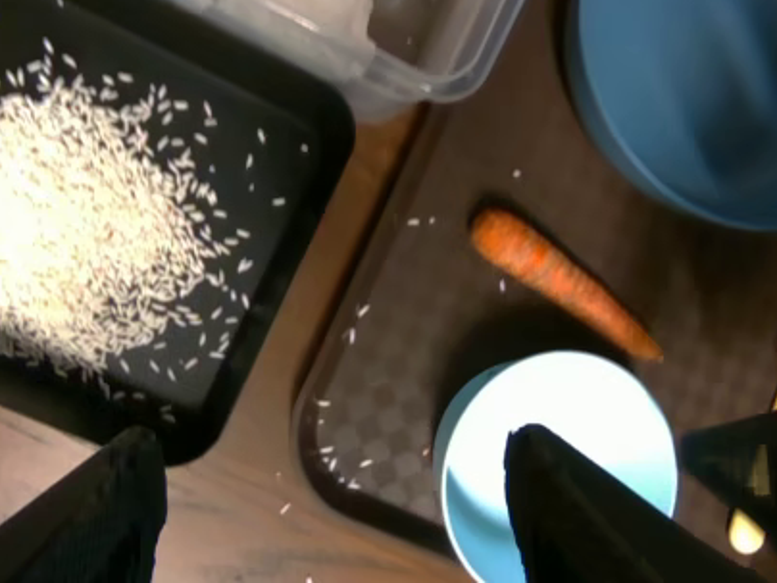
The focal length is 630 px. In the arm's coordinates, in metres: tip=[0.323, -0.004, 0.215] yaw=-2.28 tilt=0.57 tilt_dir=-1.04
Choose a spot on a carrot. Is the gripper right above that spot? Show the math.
Carrot: pixel (506, 239)
Going straight down, the gripper lands at: (234, 339)
Offset right in the picture ≈ 0.137 m
Offset up in the picture ≈ 0.052 m
Picture right, in the arm's axes = (cos(yaw), sin(yaw)) = (cos(-2.28), sin(-2.28)) = (-0.651, -0.759)
Picture up, in the arm's axes = (-sin(yaw), cos(yaw)) = (0.759, -0.651)
Move = offset right · picture right + offset up · picture up = 0.137 · (-0.651, -0.759) + 0.052 · (0.759, -0.651) = (-0.050, -0.138) m
Target = tip + move = (0.323, -0.004) + (-0.050, -0.138) = (0.273, -0.142) m
Length of the move = √((-0.050)² + (-0.138)²) = 0.147 m
Lined up (within 0.02 m)? 0.147 ≥ 0.02, so no
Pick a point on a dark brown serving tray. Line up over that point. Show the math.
Dark brown serving tray: pixel (712, 281)
Going straight down, the gripper lands at: (234, 339)
Offset right in the picture ≈ 0.278 m
Offset up in the picture ≈ 0.031 m
Picture right, in the arm's axes = (cos(yaw), sin(yaw)) = (cos(-2.28), sin(-2.28)) = (-0.651, -0.759)
Picture up, in the arm's axes = (-sin(yaw), cos(yaw)) = (0.759, -0.651)
Move = offset right · picture right + offset up · picture up = 0.278 · (-0.651, -0.759) + 0.031 · (0.759, -0.651) = (-0.157, -0.231) m
Target = tip + move = (0.323, -0.004) + (-0.157, -0.231) = (0.166, -0.235) m
Length of the move = √((-0.157)² + (-0.231)²) = 0.279 m
Lined up before the move (within 0.02 m)? 0.279 ≥ 0.02, so no
